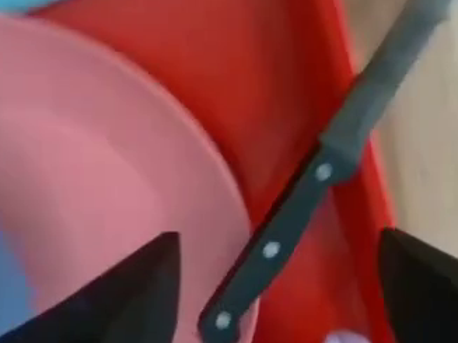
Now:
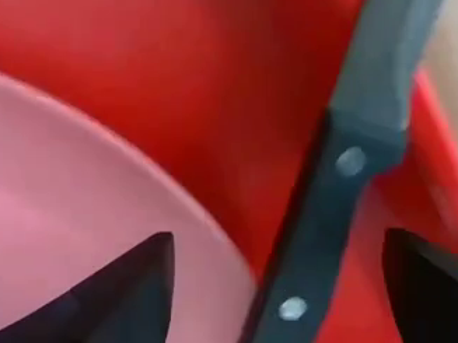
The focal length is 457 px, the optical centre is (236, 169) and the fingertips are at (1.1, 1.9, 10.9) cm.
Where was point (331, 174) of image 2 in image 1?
[311, 176]
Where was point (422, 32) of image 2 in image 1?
[377, 114]
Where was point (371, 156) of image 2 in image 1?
[335, 171]
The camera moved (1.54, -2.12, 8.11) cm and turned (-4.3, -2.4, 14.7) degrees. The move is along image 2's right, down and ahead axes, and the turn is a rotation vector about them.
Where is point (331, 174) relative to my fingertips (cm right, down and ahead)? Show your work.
Match in image 1: (311, 176)
Lens distortion: small
With the camera's turn undone = (311, 176) rotated by (4.3, 2.4, -14.7) degrees = (326, 120)
Disparity in y = 120 - 174 = -54 px
Pixels from centre = 120 - 169 = -49 px
Depth = (focal length × move down - pixels from centre × move ahead) / disparity = (457 × (-2.12) - (-49) × 8.11) / (-54) = (-968.84 - (-397.39)) / (-54) = -571.45 / (-54) = 10.6 cm
Right of the camera = (x - centre x) × depth / focal length = (331 - 236) × 10.6 / 457 = 2.2 cm
Down from the camera = (y - centre y) × depth / focal length = (174 - 169) × 10.6 / 457 = 0.1 cm
From the fingertips = (right, down, depth) - fingertips = (2.2, 0.1, 10.6) - (1.1, 1.9, 10.9) = (1.1, -1.8, -0.3) cm
If I closed now, would that point be between the fingertips? maybe
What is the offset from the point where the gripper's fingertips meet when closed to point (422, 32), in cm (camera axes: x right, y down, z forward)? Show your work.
Match in image 1: (377, 114)
Lens distortion: small
With the camera's turn undone = (377, 114) rotated by (4.3, 2.4, -14.7) degrees = (377, 41)
Disparity in x = 377 - 422 = -45 px
Pixels from centre = 377 - 236 = 141 px
Depth = (focal length × move right - pixels from centre × move ahead) / disparity = (457 × 1.54 - 141 × 8.11) / (-45) = (703.78 - 1143.51) / (-45) = -439.73 / (-45) = 9.8 cm
Right of the camera = (x - centre x) × depth / focal length = (422 - 236) × 9.8 / 457 = 4.0 cm
Down from the camera = (y - centre y) × depth / focal length = (32 - 169) × 9.8 / 457 = -2.9 cm
From the fingertips = (right, down, depth) - fingertips = (4.0, -2.9, 9.8) - (1.1, 1.9, 10.9) = (2.9, -4.8, -1.1) cm
If I closed now, would that point be between the fingertips? no
